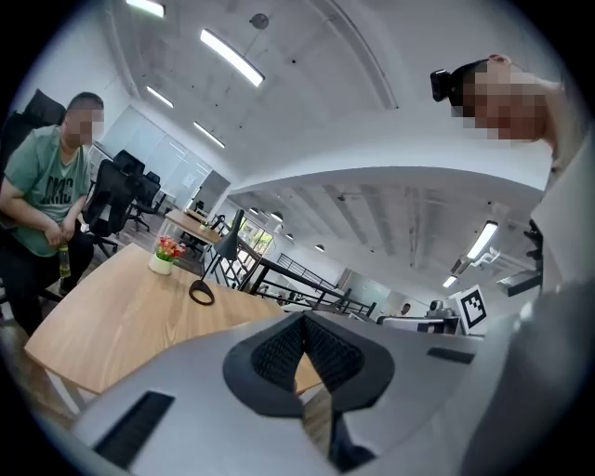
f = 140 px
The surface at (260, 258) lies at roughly 59.1 inches from the camera.
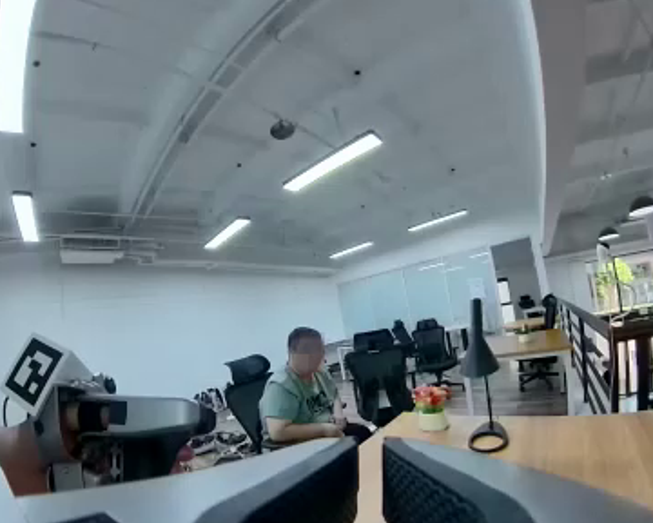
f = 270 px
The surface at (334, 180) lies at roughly 187.3 inches from the camera.
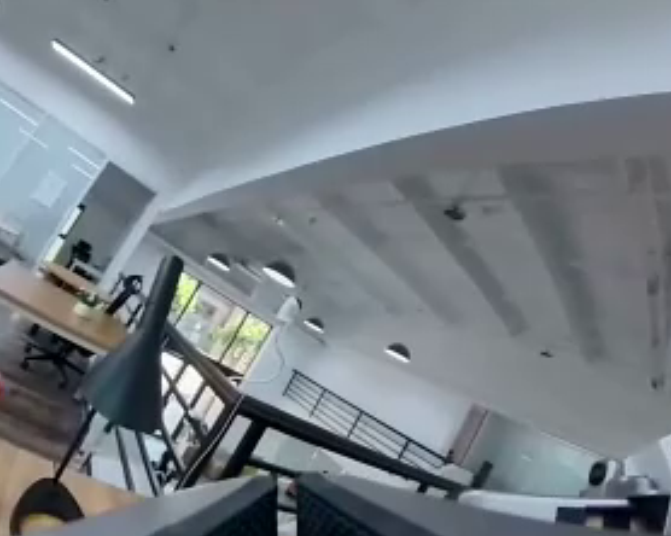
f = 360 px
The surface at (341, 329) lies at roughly 277.5 inches from the camera.
